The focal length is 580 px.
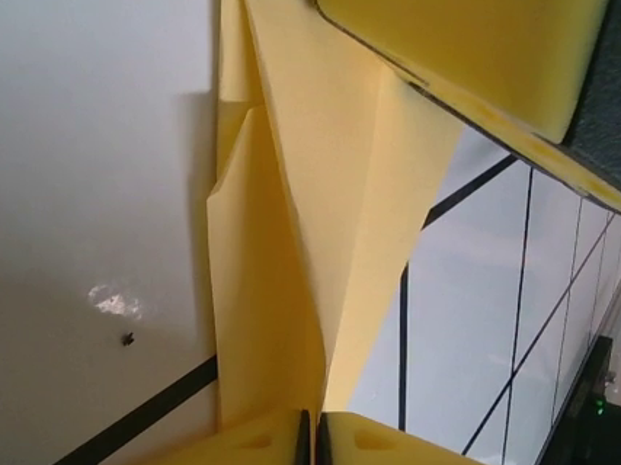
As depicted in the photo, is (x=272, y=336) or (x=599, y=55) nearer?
(x=599, y=55)

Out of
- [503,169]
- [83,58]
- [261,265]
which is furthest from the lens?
[503,169]

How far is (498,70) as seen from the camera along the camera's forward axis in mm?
68

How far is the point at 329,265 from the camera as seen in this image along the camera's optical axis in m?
0.10

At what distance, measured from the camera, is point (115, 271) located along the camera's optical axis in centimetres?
6.7

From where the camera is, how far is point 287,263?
90 mm

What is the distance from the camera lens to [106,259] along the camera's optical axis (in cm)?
6.5

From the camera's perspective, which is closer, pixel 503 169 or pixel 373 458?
pixel 373 458

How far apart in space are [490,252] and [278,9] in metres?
0.13

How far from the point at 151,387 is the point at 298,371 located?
0.03 m

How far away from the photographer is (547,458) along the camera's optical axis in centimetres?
35.6

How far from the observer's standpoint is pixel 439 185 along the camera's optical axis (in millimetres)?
138

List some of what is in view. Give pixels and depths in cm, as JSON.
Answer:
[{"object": "creased paper", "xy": [281, 240], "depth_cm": 8.8}]

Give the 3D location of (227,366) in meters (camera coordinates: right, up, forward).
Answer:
(-0.012, -0.020, 0.085)

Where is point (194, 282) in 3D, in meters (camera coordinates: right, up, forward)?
(-0.016, -0.007, 0.078)

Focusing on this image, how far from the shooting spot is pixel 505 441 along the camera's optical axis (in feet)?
0.84

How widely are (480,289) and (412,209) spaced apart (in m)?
0.07

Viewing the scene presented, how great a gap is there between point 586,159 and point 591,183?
1.9 centimetres
